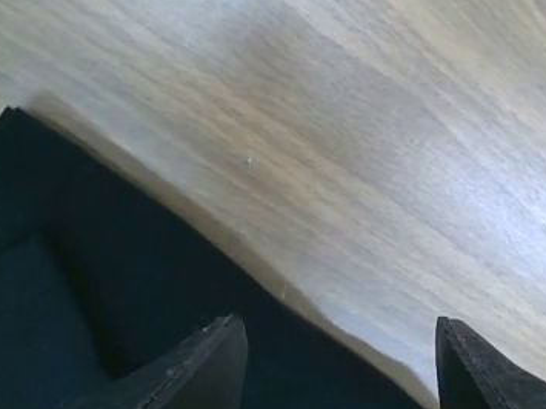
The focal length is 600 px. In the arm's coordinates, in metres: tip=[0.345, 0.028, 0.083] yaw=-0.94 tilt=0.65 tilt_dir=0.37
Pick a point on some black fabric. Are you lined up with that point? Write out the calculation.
Black fabric: at (36, 240)
Going straight down, the gripper lands at: (308, 261)
Gap right in the picture: about -0.084 m
Gap up in the picture: about 0.016 m
Picture right, in the arm's axes = (cos(yaw), sin(yaw)) = (cos(-0.94), sin(-0.94)) = (0.590, -0.808)
Picture up, in the arm's axes = (-sin(yaw), cos(yaw)) = (0.808, 0.590)
Move = gap right * picture right + gap up * picture up = -0.084 * (0.590, -0.808) + 0.016 * (0.808, 0.590) = (-0.037, 0.077) m
Goal = tip + move = (0.345, 0.028) + (-0.037, 0.077) = (0.308, 0.105) m
Length of the move = sqrt((-0.037)^2 + 0.077^2) = 0.085 m
Lined up (within 0.02 m)? 0.085 >= 0.02, so no
